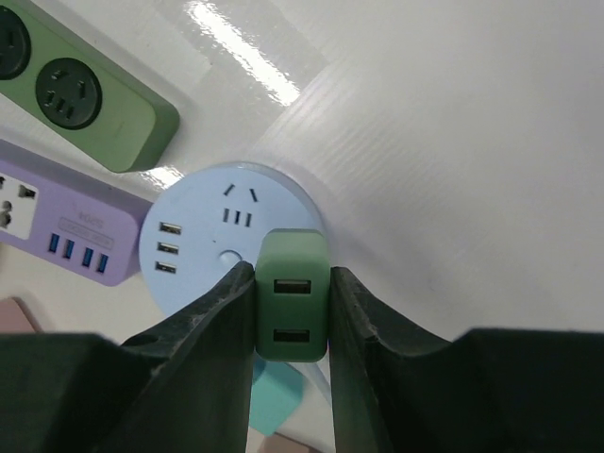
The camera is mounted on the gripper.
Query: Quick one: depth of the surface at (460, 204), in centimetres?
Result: 22.0
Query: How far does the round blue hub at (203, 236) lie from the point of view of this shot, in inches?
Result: 8.2
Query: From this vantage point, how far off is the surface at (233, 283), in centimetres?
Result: 11.4
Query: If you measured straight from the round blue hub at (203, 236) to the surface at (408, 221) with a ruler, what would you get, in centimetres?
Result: 12.1
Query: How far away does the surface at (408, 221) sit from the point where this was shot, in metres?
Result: 0.224
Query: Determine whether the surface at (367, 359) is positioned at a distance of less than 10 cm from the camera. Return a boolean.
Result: True
